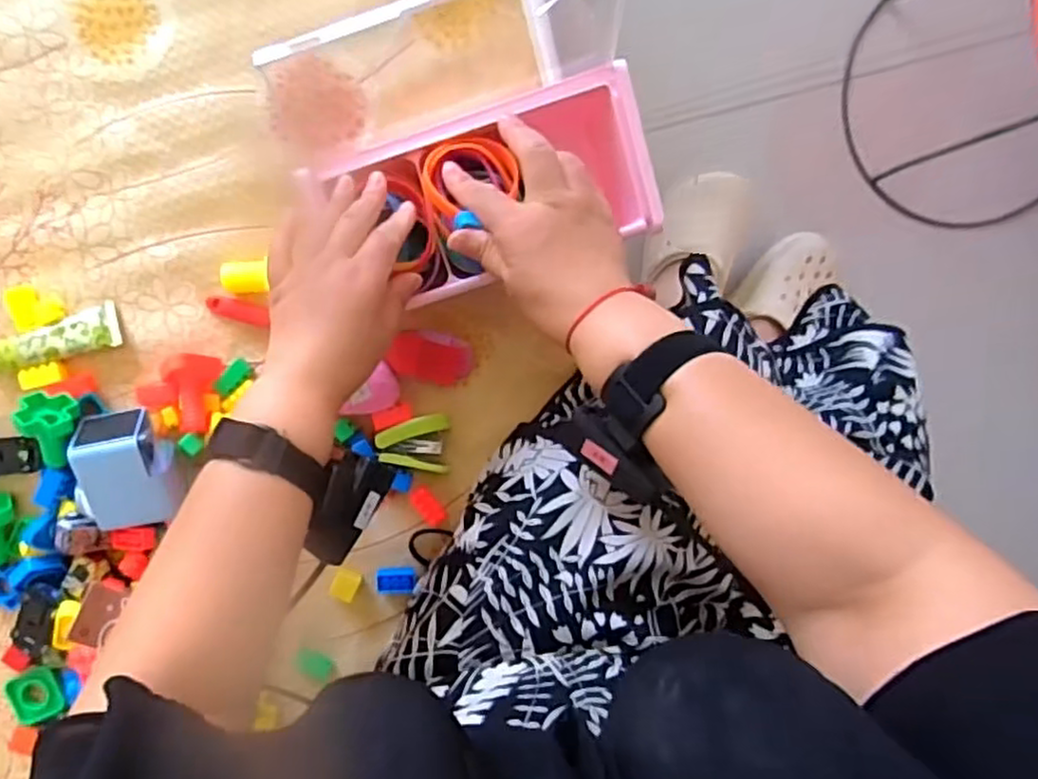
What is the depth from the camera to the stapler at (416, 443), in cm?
56.7
